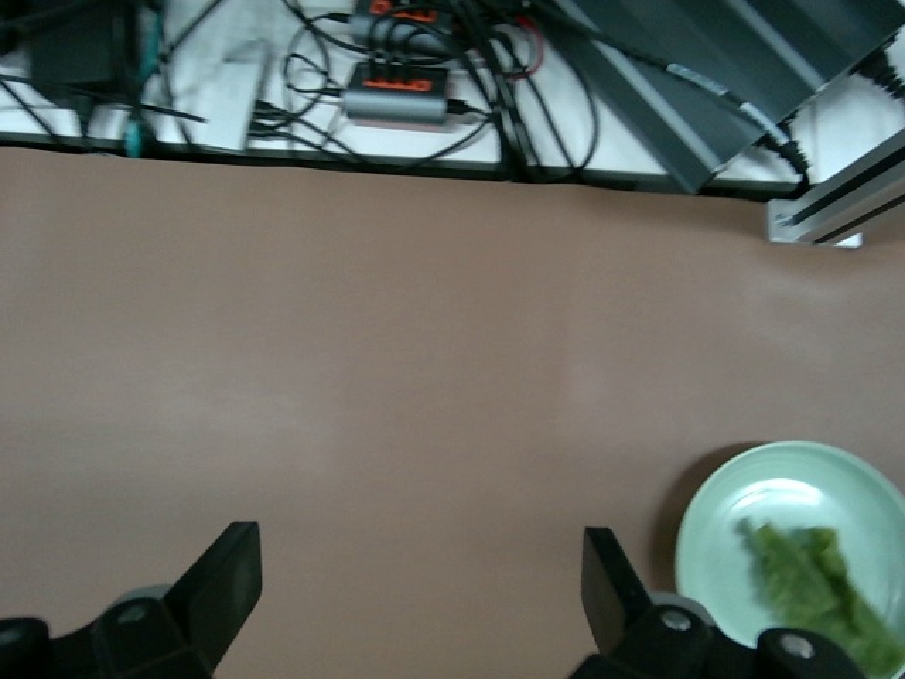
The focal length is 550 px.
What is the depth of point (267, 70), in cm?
51.2
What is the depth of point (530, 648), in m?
0.420
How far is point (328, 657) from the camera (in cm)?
41.5
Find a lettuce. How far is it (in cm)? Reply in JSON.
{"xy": [823, 577], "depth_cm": 42.1}
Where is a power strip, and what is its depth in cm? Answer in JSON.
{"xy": [398, 99], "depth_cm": 48.3}
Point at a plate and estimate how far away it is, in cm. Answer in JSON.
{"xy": [757, 495], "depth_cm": 43.7}
